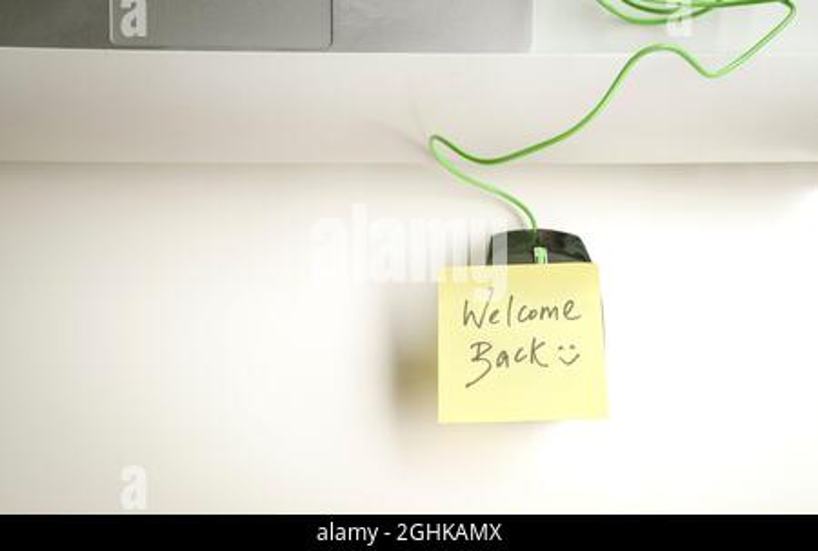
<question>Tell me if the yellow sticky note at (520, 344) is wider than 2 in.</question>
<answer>Yes.</answer>
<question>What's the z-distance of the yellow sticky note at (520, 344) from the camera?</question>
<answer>~584 mm.</answer>
